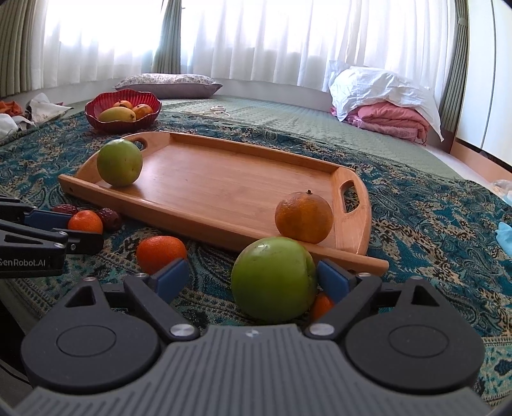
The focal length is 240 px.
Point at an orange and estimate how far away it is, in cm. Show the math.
Location: (303, 217)
Opposite edges: (276, 207), (333, 224)
Span in the image = sqrt((333 - 276)**2 + (224 - 207)**2) = 59 px
Physical span ~ 5.1 cm
Distance = focal length * physical span / span in the image = 240 * 5.1 / 59 = 20.7 cm
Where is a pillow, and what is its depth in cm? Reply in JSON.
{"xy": [170, 84], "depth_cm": 126.2}
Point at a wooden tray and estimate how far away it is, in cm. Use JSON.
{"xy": [223, 186], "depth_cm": 30.2}
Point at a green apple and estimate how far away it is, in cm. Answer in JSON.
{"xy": [119, 163], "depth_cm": 23.8}
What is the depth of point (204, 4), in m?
1.373
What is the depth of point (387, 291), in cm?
7.9
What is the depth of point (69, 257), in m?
0.160
